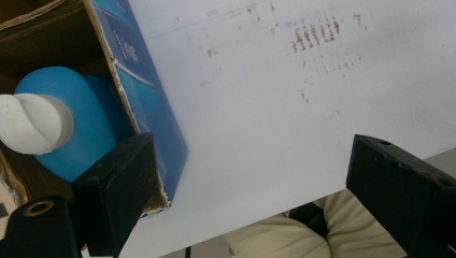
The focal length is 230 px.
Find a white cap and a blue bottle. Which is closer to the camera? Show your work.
White cap: at (34, 124), depth ~ 12.0 cm
Blue bottle: at (81, 129), depth ~ 14.6 cm
Compare the depths: 12.0 < 14.6
Closer to the camera: white cap
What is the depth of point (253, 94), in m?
0.33
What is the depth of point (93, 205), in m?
0.06
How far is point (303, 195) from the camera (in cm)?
36.2
